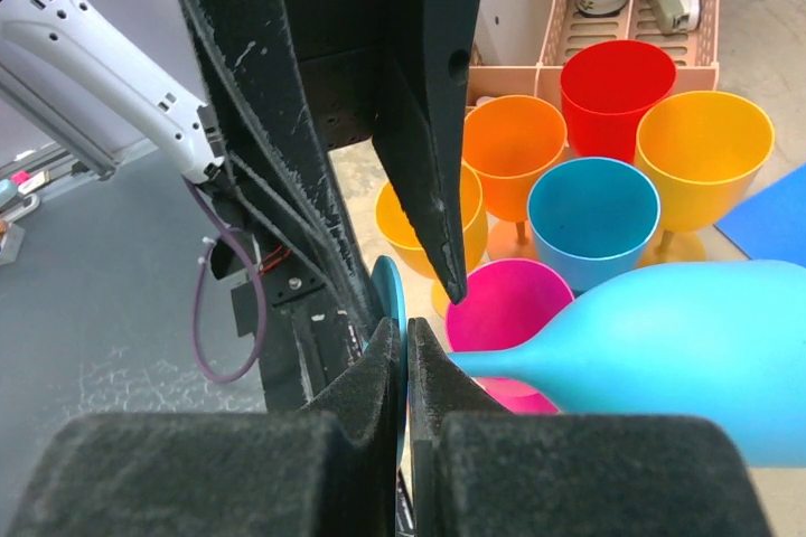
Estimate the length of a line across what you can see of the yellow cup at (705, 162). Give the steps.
True size ≈ 9.6 cm
Opposite edges: (702, 90), (708, 225)
Size in the image = √((708 − 702)² + (225 − 90)²) = 135 px
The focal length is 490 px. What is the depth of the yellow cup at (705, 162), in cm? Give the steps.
Distance from the camera = focal length × true size ÷ size in the image = 490 × 9.6 ÷ 135 = 34.8 cm
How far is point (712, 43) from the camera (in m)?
0.468
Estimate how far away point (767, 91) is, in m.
0.520
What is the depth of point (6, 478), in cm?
53.8
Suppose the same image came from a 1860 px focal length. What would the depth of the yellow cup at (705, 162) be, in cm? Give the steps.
Distance from the camera = focal length × true size ÷ size in the image = 1860 × 9.6 ÷ 135 = 132.3 cm
